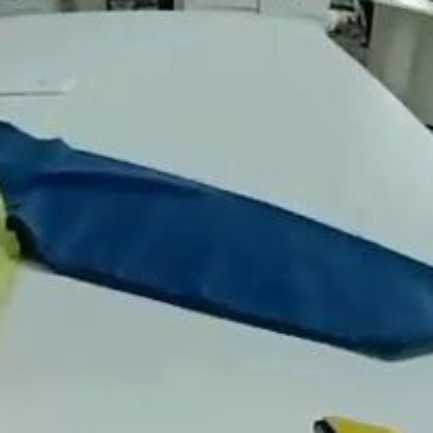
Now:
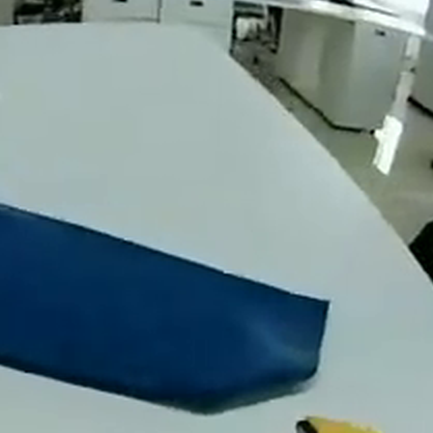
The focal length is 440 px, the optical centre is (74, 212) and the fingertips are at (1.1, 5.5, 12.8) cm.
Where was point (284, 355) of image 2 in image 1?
out of view
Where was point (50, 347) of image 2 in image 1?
[264, 304]
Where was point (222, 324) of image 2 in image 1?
[393, 289]
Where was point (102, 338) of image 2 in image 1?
[304, 297]
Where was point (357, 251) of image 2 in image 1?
out of view
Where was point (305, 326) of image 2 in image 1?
out of view
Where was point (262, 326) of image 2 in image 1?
[422, 293]
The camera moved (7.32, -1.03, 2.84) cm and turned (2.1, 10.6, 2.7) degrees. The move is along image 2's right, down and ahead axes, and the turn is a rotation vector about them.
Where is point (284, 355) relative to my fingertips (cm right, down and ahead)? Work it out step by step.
Same point in image 1: out of view, so can't triangulate
Estimated depth ≈ 18.3 cm
Right of the camera ≈ 9.9 cm
Down from the camera ≈ 6.8 cm
Offset = (right, down, depth) − fingertips = (9.9, 6.8, 18.3) − (1.1, 5.5, 12.8) = (8.8, 1.3, 5.5) cm
Between the fingers? no
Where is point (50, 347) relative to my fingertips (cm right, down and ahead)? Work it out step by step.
Same point in image 1: (264, 304)
Lens distortion: too large to triangulate
Estimated depth ≈ 19.7 cm
Right of the camera ≈ -1.1 cm
Down from the camera ≈ 6.3 cm
Offset = (right, down, depth) − fingertips = (-1.1, 6.3, 19.7) − (1.1, 5.5, 12.8) = (-2.2, 0.8, 6.9) cm
Between the fingers? no
